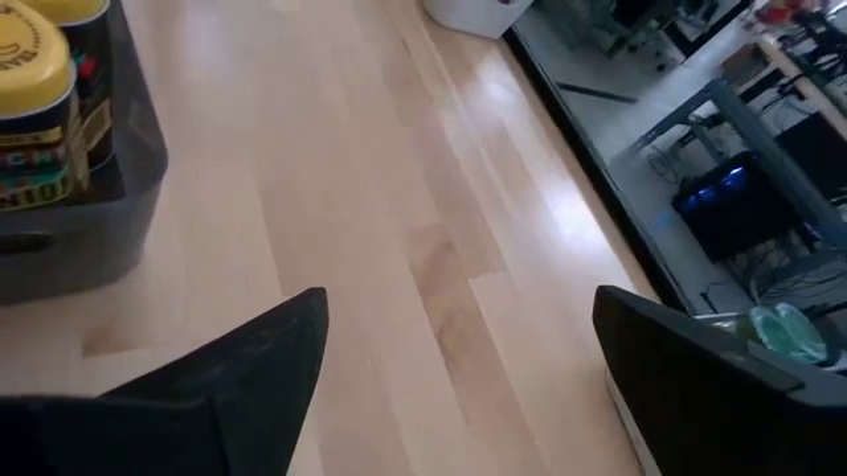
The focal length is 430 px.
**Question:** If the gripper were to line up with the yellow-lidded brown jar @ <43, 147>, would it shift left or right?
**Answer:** Looks like left.

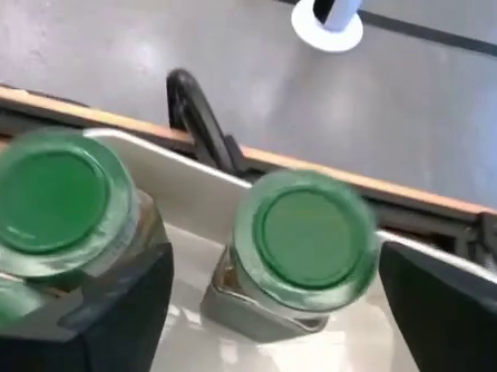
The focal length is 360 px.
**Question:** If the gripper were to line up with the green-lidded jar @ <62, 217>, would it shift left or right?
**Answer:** Looks like left.

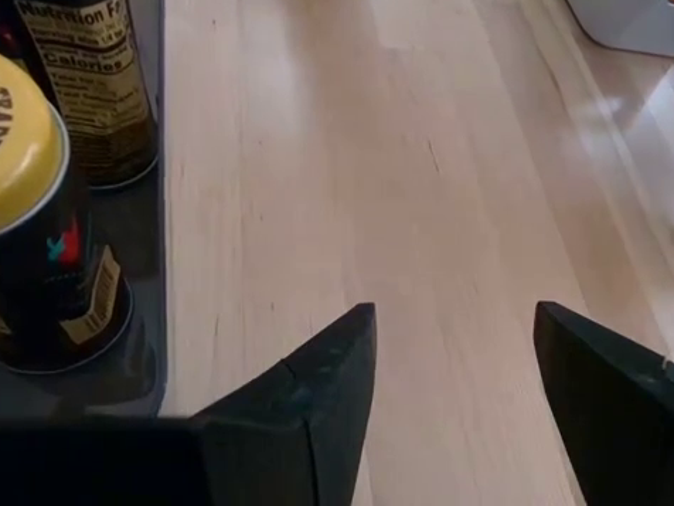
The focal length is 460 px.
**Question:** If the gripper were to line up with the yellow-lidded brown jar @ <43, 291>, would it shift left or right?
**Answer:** Looks like left.

